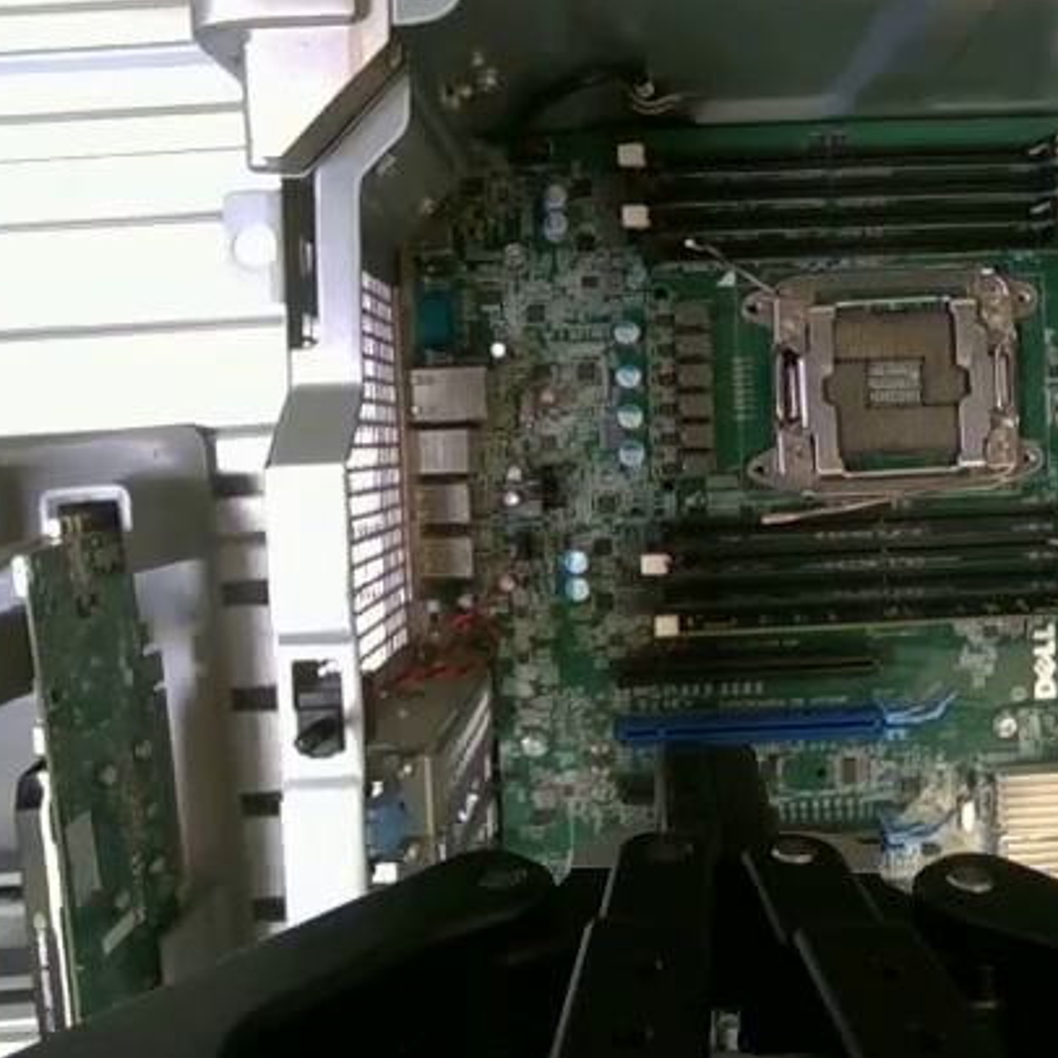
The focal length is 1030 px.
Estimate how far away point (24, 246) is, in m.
0.374
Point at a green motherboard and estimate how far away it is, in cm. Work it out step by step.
Location: (994, 631)
Endpoints: (848, 123), (861, 837)
Size in pixels = √((861 - 848)² + (837 - 123)²) = 714 px
Actual size ≈ 24.7 cm
Distance = focal length · actual size / size in pixels = 1030 · 24.7 / 714 = 35.6 cm
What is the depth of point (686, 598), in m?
0.348
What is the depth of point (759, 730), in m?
0.351
